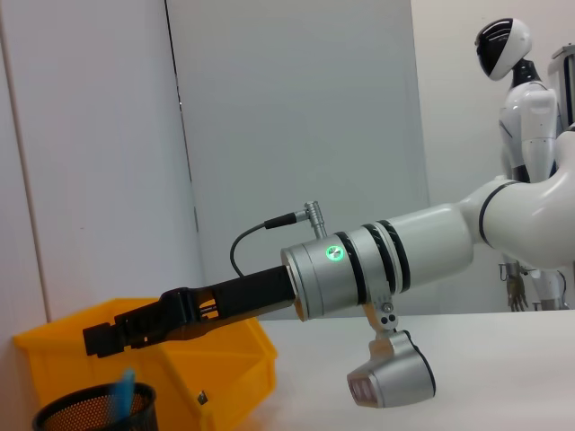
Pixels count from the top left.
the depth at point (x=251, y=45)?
90.2 cm

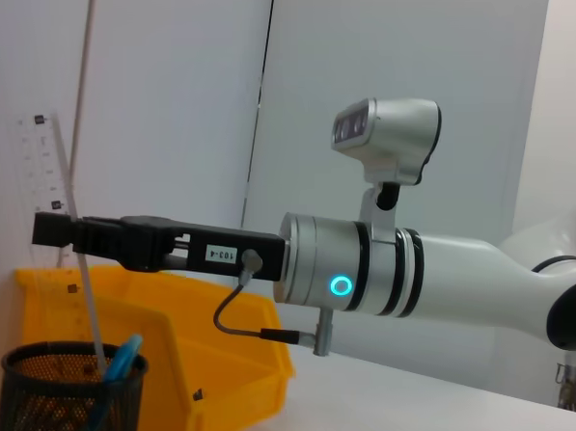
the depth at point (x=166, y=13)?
66.3 cm

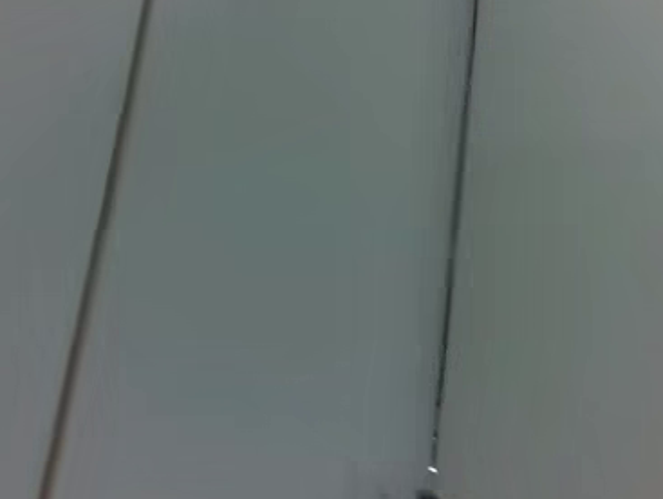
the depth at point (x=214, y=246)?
63.8 cm

